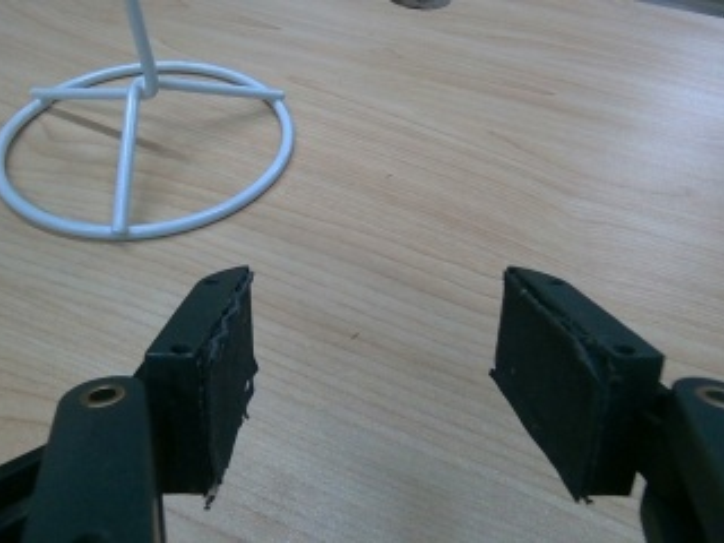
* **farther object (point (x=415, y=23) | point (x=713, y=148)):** point (x=415, y=23)
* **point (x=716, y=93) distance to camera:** 30.1 cm
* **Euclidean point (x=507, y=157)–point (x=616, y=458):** 19.0 cm
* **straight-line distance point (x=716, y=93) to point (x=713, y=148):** 6.4 cm
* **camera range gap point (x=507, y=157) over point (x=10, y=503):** 18.4 cm
